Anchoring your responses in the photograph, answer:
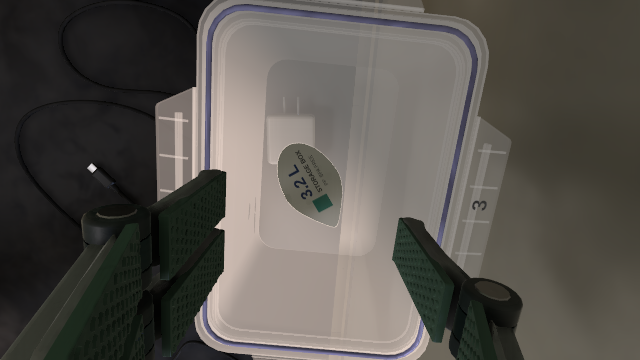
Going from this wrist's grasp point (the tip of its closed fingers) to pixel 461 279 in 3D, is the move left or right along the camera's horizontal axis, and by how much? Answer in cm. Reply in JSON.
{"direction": "right", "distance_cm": 6.0}

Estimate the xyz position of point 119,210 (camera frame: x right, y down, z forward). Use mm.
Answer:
(-68, 10, 114)

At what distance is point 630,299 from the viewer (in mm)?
148

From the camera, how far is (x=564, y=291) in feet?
0.61

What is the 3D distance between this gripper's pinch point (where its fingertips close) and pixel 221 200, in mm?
52

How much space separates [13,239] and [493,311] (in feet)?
1.53

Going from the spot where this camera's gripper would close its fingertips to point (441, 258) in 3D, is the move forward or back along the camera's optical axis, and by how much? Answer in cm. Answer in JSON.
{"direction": "back", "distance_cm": 3.1}

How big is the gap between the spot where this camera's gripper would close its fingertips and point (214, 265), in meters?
0.05

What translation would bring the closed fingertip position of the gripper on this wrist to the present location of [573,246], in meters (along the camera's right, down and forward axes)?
(0.142, 0.002, 0.009)

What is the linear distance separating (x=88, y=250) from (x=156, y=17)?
28.2 cm

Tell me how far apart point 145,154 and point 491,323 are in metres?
0.34

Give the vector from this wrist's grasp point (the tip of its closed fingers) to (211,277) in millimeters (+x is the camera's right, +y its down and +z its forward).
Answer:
(-51, 17, 3)

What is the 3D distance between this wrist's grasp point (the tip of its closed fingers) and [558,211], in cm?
14.6

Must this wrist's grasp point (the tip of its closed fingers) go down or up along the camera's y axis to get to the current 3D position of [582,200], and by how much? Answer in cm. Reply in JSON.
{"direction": "up", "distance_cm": 2.3}

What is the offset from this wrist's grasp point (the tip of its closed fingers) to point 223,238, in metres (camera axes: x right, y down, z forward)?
(-0.049, -0.001, 0.017)

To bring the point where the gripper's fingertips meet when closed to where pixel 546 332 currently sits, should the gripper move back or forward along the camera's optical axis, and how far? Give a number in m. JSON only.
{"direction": "forward", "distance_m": 0.025}

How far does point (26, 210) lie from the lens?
359 mm

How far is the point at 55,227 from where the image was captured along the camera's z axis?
0.36 metres

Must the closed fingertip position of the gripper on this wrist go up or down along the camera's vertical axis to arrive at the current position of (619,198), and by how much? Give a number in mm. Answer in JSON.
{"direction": "up", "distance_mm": 25}

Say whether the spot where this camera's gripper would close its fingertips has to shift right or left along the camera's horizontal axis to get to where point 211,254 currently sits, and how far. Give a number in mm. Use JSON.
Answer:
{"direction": "left", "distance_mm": 49}
